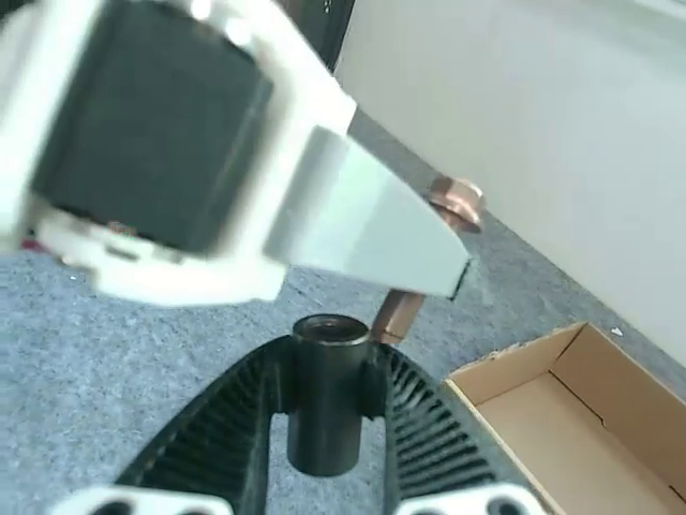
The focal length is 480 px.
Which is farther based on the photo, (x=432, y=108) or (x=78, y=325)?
(x=432, y=108)

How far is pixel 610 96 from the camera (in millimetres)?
452

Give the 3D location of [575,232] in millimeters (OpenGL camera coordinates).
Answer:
(225, 26, -496)

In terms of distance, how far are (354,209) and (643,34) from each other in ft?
1.489

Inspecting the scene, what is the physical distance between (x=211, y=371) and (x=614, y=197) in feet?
1.304

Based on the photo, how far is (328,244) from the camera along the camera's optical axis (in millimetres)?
93

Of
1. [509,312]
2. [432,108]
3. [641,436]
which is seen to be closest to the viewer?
[641,436]

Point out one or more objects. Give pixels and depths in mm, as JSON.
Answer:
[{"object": "black sleeve", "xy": [324, 424], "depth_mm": 118}]

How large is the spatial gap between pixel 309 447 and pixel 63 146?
88 millimetres

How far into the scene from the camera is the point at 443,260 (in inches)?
4.90

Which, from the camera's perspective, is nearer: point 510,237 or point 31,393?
point 31,393

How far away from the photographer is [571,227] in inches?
19.64

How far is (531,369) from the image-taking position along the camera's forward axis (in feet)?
1.110

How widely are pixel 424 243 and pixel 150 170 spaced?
6.6 cm

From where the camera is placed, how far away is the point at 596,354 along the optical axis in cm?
33.8

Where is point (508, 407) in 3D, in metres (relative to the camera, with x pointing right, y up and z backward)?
(0.103, -0.100, -0.326)

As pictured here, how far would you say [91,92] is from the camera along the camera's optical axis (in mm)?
66

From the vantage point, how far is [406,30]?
0.630m
